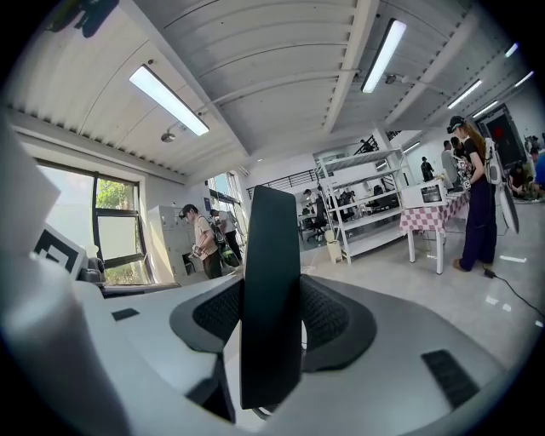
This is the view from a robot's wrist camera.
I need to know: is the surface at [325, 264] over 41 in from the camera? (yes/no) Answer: yes
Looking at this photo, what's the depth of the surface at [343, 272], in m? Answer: I'd estimate 1.814 m.
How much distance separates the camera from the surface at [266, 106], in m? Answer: The depth is 1.751 m.
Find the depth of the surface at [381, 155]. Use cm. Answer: Around 219.9 cm.
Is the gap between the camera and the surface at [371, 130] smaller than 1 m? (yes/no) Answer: no
